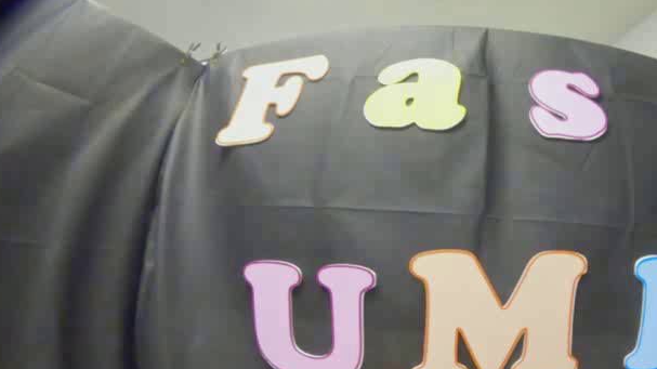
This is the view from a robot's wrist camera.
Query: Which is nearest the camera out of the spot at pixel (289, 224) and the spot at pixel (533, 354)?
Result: the spot at pixel (533, 354)
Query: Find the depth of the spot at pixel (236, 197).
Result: 824 mm
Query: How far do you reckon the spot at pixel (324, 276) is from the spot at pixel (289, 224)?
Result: 150 mm
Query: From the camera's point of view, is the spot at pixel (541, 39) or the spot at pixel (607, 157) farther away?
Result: the spot at pixel (541, 39)
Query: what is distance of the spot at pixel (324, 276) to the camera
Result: 692 mm
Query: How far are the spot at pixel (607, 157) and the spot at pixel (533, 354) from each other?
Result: 532 mm
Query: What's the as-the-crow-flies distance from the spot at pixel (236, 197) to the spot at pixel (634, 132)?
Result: 956 mm
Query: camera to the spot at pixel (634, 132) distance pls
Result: 616 mm
